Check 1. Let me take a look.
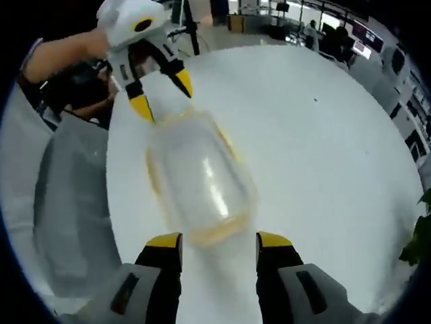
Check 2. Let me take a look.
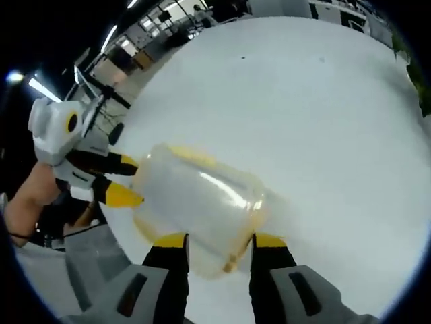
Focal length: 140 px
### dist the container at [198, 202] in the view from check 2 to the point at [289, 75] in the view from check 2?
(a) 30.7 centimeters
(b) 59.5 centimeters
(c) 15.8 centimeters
a

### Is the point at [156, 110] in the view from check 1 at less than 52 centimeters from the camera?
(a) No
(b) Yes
b

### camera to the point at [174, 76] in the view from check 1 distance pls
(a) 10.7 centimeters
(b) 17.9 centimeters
b

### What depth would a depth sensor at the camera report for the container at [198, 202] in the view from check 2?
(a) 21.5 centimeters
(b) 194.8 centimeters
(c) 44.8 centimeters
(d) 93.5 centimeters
a

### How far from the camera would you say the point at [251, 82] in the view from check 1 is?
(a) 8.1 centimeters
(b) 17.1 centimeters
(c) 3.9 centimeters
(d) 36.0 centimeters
d

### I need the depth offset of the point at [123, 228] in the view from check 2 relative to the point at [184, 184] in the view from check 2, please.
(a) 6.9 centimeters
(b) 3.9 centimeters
b

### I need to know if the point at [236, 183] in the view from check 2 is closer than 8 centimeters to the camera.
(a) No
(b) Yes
a

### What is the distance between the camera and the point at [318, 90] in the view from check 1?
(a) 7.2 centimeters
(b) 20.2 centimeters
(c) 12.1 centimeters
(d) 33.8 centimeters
d

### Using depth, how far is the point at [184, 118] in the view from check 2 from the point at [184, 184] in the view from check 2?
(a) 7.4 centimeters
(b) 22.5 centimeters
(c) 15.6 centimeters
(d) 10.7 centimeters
c

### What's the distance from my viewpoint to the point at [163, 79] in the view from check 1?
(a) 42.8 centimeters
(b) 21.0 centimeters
a

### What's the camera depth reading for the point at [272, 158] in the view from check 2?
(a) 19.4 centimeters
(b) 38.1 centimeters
a

